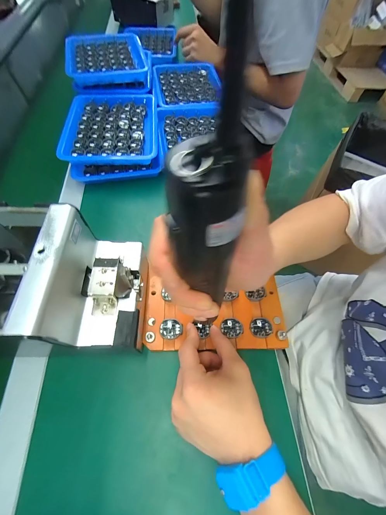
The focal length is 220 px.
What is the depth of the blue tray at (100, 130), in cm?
43.8
